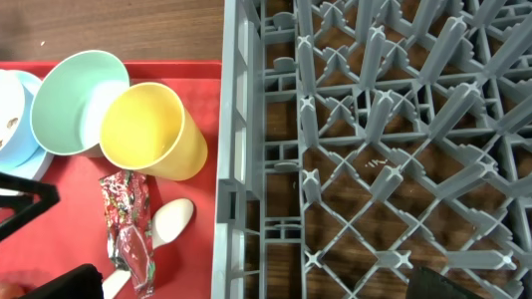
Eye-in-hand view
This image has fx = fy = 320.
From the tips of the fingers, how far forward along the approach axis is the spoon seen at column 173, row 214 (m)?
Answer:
0.193 metres
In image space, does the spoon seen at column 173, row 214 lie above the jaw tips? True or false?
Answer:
true
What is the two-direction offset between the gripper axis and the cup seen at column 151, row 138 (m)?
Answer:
left by 0.101 metres, down by 0.039 metres
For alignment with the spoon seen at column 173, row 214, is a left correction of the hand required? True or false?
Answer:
true
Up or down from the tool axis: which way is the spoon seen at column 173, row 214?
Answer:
down
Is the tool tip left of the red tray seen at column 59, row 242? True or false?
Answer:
false
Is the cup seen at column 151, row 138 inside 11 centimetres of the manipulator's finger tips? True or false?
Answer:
false
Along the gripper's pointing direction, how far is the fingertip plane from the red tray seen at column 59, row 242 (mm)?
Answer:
206 millimetres
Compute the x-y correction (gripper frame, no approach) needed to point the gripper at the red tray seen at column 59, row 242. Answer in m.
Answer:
left by 0.212 metres, down by 0.152 metres
